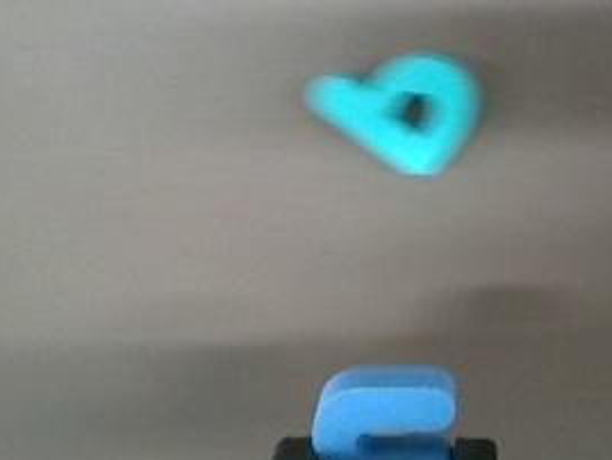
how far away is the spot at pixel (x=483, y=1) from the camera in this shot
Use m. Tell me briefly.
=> Estimated at 0.187 metres.
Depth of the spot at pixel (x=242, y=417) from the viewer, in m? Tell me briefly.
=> Around 0.235 metres.
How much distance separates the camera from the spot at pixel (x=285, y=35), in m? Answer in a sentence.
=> It's 0.199 metres away.
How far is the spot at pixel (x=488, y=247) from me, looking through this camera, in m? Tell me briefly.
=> Maybe 0.207 metres.
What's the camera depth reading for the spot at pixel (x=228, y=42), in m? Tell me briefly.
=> Roughly 0.202 metres from the viewpoint.
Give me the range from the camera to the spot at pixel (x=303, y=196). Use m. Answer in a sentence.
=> The camera is 0.211 metres from the spot at pixel (x=303, y=196).
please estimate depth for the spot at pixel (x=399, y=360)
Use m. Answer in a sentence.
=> It's 0.221 metres away.
